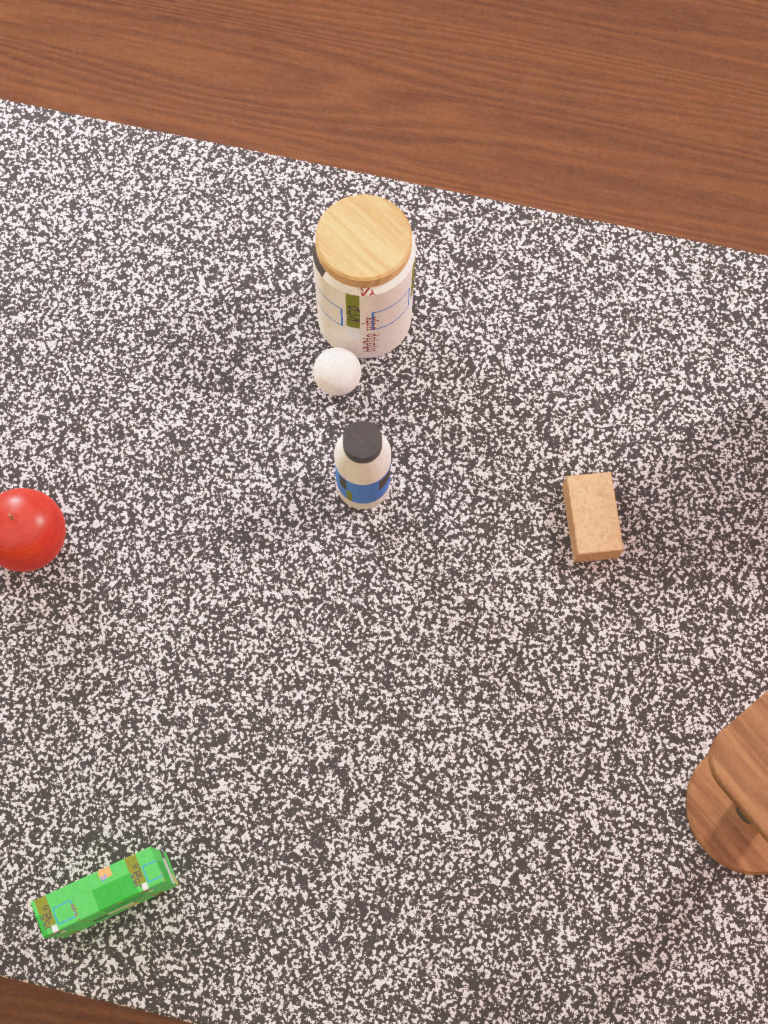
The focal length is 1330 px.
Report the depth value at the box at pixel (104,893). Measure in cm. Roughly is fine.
92 cm
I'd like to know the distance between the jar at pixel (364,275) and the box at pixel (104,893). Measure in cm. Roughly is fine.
48 cm
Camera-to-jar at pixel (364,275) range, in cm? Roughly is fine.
100 cm
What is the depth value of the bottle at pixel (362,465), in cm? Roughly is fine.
101 cm
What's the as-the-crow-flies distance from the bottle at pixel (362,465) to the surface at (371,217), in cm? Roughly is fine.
19 cm
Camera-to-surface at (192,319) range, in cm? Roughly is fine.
114 cm
